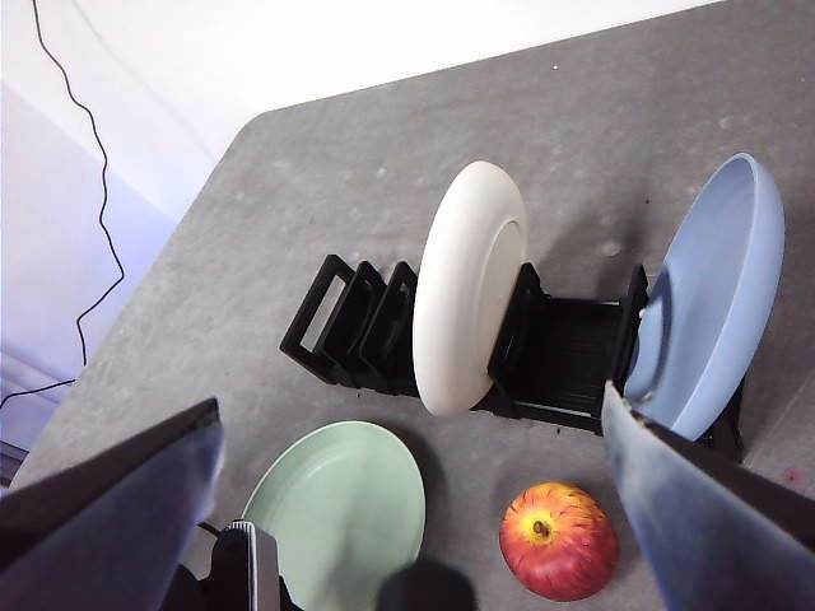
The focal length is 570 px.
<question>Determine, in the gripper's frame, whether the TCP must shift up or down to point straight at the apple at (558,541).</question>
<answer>Down</answer>
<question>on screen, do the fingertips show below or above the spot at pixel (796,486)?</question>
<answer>Above</answer>
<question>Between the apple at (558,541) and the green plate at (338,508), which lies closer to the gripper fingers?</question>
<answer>The apple</answer>
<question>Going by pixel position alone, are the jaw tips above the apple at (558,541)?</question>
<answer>Yes</answer>
